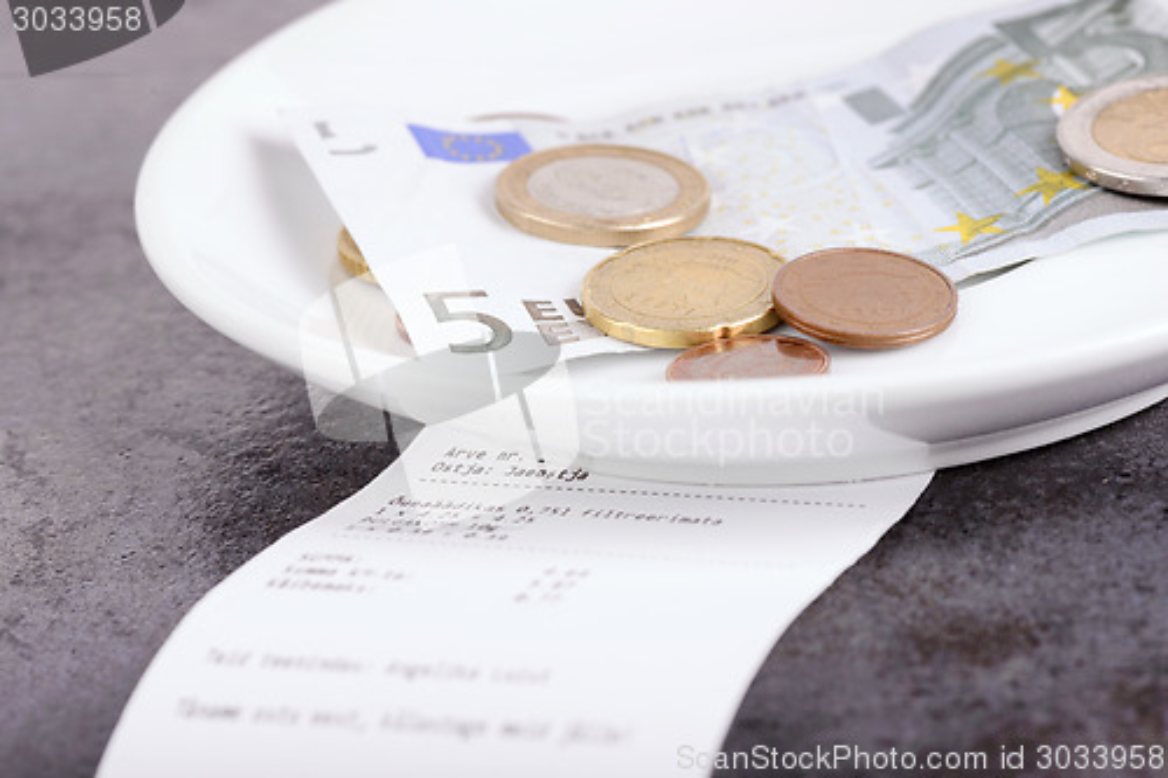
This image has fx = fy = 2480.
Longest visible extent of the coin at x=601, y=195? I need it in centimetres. 2.3 centimetres
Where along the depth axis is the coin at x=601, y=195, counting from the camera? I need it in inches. 10.7 inches
